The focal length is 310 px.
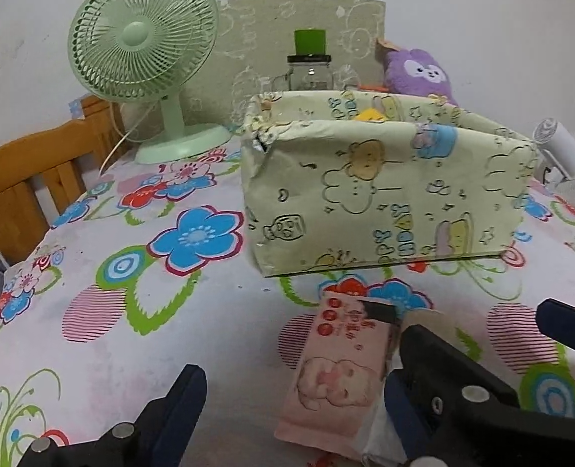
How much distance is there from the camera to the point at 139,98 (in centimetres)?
37.7

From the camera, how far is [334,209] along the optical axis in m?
0.168

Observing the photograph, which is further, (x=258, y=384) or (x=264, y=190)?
(x=264, y=190)

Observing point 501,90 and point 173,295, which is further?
point 501,90

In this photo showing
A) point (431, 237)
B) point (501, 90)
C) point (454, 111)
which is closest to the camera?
point (431, 237)

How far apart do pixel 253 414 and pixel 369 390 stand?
54mm

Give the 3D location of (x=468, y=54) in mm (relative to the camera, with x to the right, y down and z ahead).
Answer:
(413, -450, 546)

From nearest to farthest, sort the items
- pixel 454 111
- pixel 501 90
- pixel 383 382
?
pixel 383 382 < pixel 454 111 < pixel 501 90

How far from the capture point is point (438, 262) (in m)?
0.201

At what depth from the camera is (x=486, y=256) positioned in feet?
0.676

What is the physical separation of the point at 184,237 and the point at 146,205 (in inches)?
3.99

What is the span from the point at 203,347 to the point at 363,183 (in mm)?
124

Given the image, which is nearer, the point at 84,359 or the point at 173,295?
the point at 84,359

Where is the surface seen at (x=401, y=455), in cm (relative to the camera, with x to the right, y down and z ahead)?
(4.1, 7.7, 8.3)

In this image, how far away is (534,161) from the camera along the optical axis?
156 mm

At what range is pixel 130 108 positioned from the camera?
549mm

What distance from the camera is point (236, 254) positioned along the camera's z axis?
22.2 cm

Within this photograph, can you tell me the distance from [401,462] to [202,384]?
0.255 feet

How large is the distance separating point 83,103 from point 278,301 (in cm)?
60.0

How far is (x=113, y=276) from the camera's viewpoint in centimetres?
21.3

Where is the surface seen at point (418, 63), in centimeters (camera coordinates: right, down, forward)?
(24.8, -34.7, 50.1)

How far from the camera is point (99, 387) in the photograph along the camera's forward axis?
0.427ft

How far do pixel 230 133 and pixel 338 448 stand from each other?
0.532 metres
